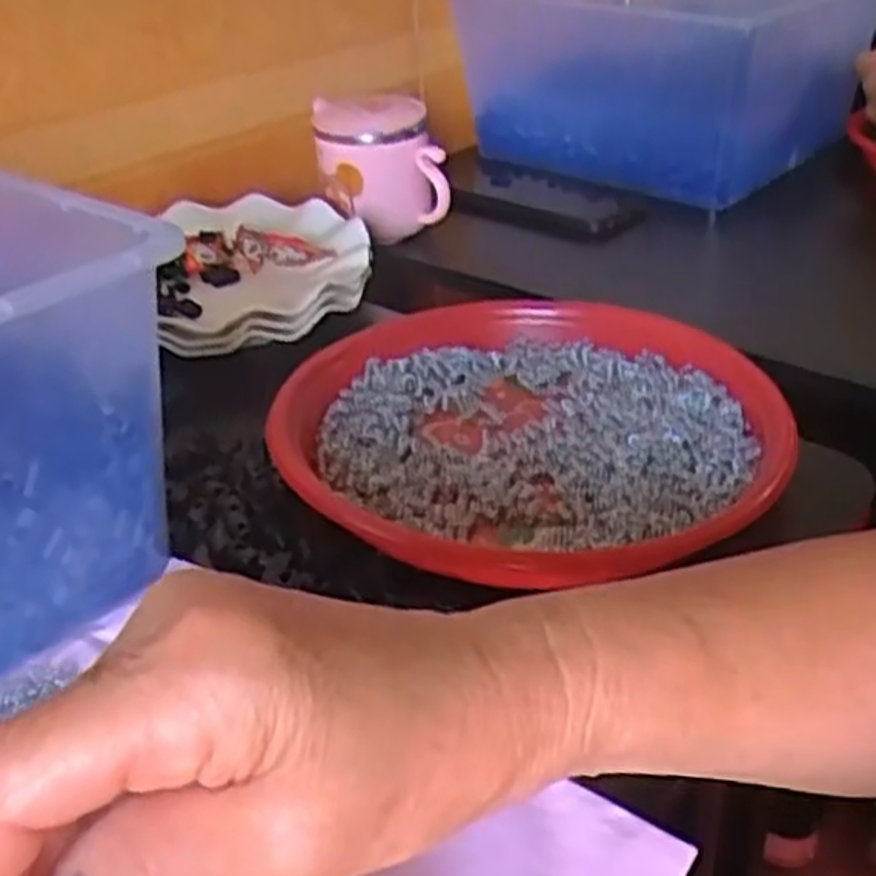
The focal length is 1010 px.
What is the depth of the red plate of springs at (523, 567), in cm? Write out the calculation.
Opposite edges: (265, 443), (798, 443)
Actual size: about 25.3 cm
Size in the image = 798 - 265 = 533 px
Distance from the camera = focal length * actual size / size in the image = 1010 * 25.3 / 533 = 47.9 cm
